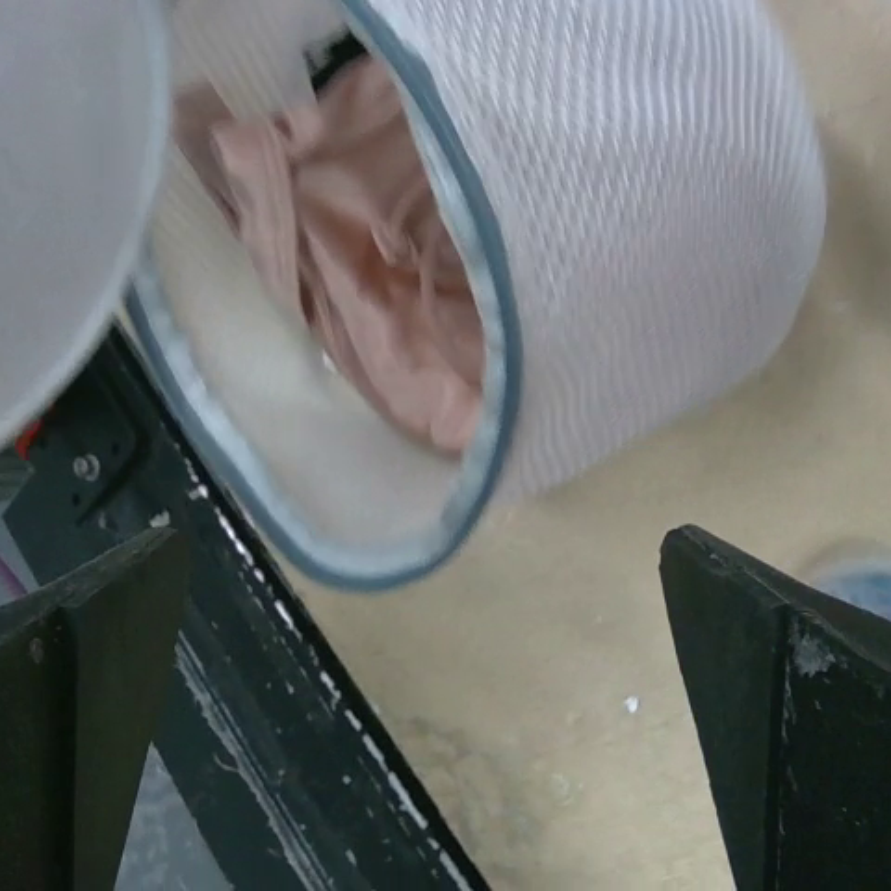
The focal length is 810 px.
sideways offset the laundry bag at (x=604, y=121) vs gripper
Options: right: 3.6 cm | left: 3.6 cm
right: 3.6 cm
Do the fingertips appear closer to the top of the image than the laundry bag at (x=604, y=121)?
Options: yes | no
no
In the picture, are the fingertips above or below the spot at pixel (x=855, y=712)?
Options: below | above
above
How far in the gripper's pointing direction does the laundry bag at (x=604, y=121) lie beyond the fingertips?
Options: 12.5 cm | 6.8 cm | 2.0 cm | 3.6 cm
6.8 cm
